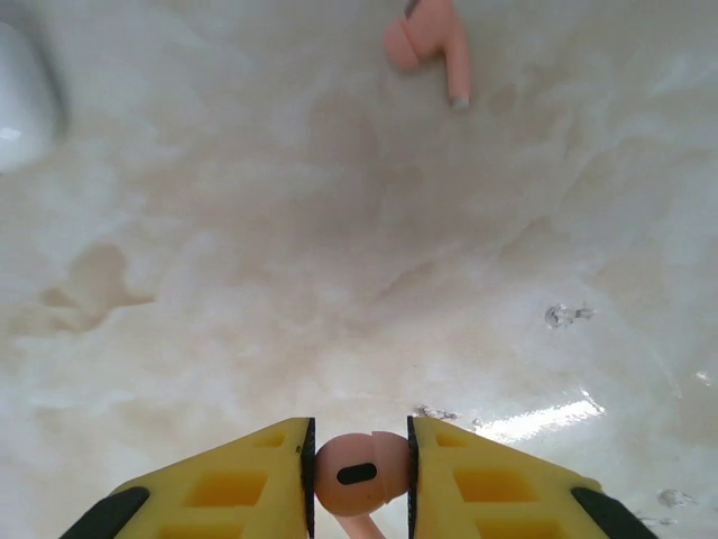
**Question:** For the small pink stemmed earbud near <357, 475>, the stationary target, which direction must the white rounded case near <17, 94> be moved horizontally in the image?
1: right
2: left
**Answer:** 1

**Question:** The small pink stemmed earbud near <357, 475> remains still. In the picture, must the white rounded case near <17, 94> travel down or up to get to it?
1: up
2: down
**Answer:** 2

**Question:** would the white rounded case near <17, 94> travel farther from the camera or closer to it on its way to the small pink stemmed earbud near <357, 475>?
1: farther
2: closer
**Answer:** 2

